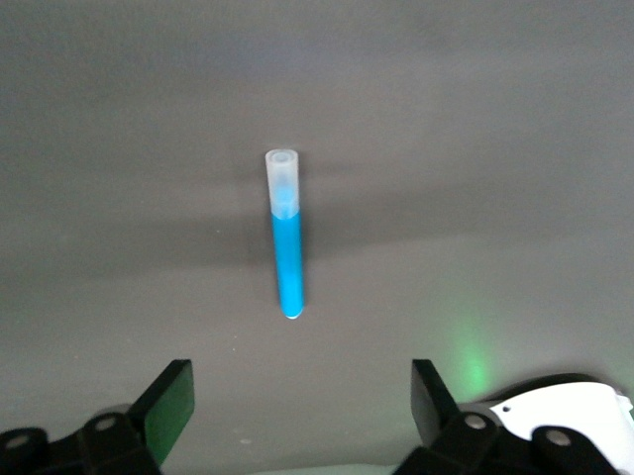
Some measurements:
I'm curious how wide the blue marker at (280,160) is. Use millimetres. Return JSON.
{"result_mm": 15}

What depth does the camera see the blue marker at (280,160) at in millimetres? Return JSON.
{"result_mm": 196}

